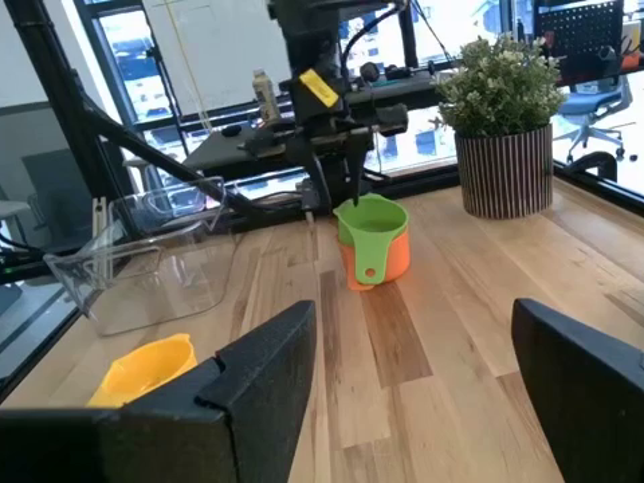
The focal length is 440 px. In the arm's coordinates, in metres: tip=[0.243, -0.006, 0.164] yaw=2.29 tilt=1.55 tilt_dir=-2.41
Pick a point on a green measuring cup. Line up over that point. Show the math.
Green measuring cup: at (372, 222)
Spot straight below the gripper: below the picture
Error right in the picture ≈ -0.038 m
Error up in the picture ≈ 0.395 m
Picture right, in the arm's axes = (cos(yaw), sin(yaw)) = (cos(2.29), sin(2.29)) = (-0.659, 0.752)
Picture up, in the arm's axes = (-sin(yaw), cos(yaw)) = (-0.752, -0.659)
Move = error right × picture right + error up × picture up = -0.038 × (-0.659, 0.752) + 0.395 × (-0.752, -0.659) = (-0.272, -0.289) m
Goal = tip + move = (0.243, -0.006) + (-0.272, -0.289) = (-0.029, -0.295) m
Distance to move = √((-0.272)² + (-0.289)²) = 0.397 m
Already lined up (within 0.02 m)? 0.397 ≥ 0.02, so no
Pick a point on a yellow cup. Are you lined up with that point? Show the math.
Yellow cup: at (157, 362)
Spot straight below the gripper: below the picture
Error right in the picture ≈ -0.234 m
Error up in the picture ≈ 0.220 m
Picture right, in the arm's axes = (cos(yaw), sin(yaw)) = (cos(2.29), sin(2.29)) = (-0.659, 0.752)
Picture up, in the arm's axes = (-sin(yaw), cos(yaw)) = (-0.752, -0.659)
Move = error right × picture right + error up × picture up = -0.234 × (-0.659, 0.752) + 0.220 × (-0.752, -0.659) = (-0.011, -0.321) m
Goal = tip + move = (0.243, -0.006) + (-0.011, -0.321) = (0.232, -0.327) m
Distance to move = √((-0.011)² + (-0.321)²) = 0.321 m
Lined up (within 0.02 m)? 0.321 ≥ 0.02, so no
